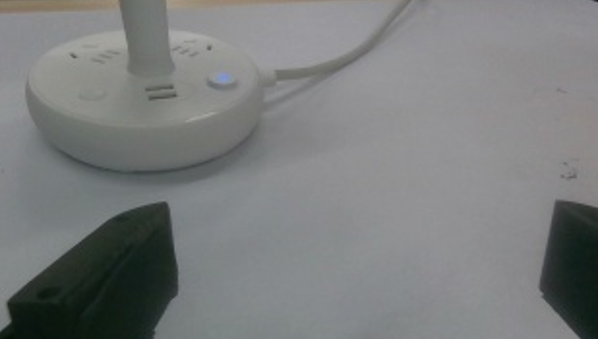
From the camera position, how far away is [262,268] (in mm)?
170

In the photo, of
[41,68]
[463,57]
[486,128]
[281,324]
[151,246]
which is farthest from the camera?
[463,57]

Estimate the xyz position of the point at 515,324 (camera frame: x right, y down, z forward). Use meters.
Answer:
(0.086, 0.062, 0.160)

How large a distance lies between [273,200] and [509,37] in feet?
1.170

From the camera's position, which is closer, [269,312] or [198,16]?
[269,312]

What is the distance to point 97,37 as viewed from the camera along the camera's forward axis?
0.252 m

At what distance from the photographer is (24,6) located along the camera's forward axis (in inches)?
15.90

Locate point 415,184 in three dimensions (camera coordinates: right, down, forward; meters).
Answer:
(0.063, 0.008, 0.224)

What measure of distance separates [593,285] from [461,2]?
514 millimetres

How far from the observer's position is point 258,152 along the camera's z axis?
9.18 inches

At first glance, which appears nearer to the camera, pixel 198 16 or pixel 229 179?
pixel 229 179

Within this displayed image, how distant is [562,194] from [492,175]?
1.56 inches

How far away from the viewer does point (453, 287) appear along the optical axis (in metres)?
0.172

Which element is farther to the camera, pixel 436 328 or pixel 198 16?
pixel 198 16

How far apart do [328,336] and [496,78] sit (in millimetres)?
285

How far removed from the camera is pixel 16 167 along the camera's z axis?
0.204m

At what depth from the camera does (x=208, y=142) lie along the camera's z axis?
0.208 m

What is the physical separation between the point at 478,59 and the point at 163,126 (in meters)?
0.297

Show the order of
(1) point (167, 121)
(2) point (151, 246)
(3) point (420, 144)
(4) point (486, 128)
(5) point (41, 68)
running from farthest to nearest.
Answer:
(4) point (486, 128), (3) point (420, 144), (5) point (41, 68), (1) point (167, 121), (2) point (151, 246)

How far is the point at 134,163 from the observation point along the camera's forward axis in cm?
19.9

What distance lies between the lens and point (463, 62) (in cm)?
36.5

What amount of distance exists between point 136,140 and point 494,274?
0.170 metres

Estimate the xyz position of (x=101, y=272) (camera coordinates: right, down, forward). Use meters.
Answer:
(-0.030, 0.016, 0.065)
